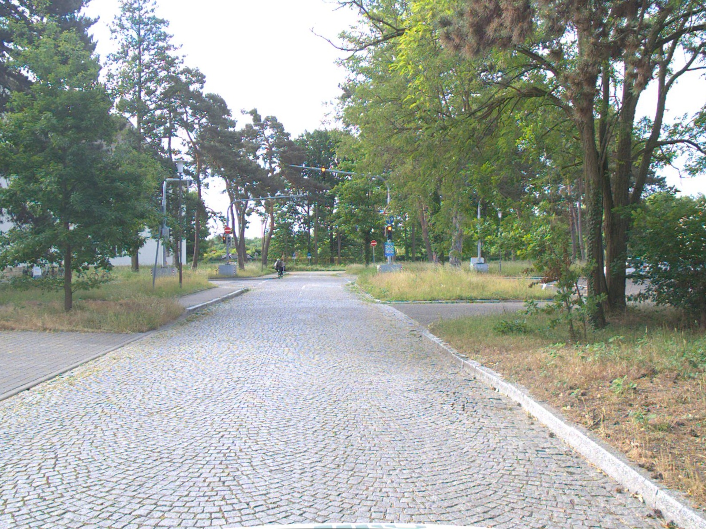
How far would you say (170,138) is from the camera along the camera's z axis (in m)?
64.1

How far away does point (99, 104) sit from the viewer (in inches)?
721

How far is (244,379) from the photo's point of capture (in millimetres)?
9048

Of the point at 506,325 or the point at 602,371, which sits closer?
the point at 602,371

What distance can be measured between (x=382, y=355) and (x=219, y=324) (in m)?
6.94

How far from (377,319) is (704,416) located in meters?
13.0

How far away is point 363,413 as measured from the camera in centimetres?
723

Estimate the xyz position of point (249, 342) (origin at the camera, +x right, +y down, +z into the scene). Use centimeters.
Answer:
(-193, 139, 1318)

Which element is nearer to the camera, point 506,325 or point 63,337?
point 506,325

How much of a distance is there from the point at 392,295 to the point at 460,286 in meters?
2.66

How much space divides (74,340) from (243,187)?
51.0 meters

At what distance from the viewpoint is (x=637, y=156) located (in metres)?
14.6

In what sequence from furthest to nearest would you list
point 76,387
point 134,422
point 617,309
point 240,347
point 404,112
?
point 404,112, point 617,309, point 240,347, point 76,387, point 134,422

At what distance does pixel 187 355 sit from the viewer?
11.5 meters

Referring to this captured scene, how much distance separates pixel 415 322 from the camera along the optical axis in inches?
719

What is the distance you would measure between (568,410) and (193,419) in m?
3.61

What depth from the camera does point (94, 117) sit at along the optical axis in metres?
18.1

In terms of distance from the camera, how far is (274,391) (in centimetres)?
822

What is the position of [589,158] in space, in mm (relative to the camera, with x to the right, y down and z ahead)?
(4358, -1870, 13255)

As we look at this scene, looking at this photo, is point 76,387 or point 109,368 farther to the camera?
point 109,368

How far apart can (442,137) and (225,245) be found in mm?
51445

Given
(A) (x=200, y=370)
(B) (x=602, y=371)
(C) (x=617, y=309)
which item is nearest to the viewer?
(B) (x=602, y=371)

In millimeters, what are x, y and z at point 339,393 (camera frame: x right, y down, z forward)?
(-153, 1424, 8226)
